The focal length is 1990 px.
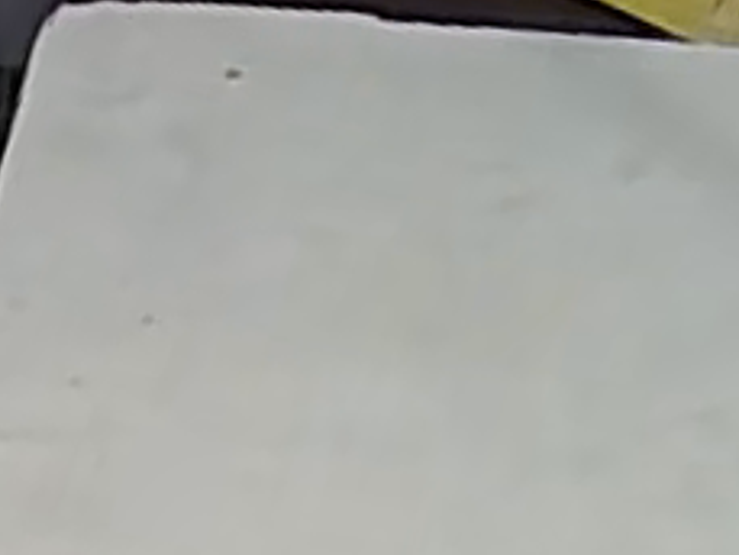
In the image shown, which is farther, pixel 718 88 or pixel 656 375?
pixel 718 88

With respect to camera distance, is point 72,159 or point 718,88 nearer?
point 72,159

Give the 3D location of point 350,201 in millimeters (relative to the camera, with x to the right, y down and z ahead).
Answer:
(-4, -15, 397)

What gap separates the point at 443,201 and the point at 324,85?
0.045m

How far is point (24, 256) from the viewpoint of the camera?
0.371m

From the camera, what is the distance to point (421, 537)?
0.329m

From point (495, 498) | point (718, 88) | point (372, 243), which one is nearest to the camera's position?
point (495, 498)

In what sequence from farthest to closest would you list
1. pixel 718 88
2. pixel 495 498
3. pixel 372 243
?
pixel 718 88 → pixel 372 243 → pixel 495 498

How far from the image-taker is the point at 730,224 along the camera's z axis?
1.316ft

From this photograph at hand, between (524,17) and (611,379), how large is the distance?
11.8cm

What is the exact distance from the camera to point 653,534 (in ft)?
1.100

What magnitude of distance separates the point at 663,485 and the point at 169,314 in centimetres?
9.4

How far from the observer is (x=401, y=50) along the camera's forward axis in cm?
43.7

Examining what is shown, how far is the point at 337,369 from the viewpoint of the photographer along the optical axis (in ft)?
1.171

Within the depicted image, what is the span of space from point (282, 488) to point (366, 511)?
0.015m

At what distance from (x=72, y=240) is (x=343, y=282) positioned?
0.052m

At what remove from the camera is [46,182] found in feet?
1.283

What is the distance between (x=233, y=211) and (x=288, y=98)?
4.0cm

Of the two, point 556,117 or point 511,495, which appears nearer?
point 511,495

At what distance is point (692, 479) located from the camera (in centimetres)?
34.6

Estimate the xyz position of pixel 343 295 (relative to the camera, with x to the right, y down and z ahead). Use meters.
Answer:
(-0.005, 0.003, 0.372)

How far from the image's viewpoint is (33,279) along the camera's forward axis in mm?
366

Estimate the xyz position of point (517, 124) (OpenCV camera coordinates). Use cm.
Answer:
(3.1, -3.2, 42.1)
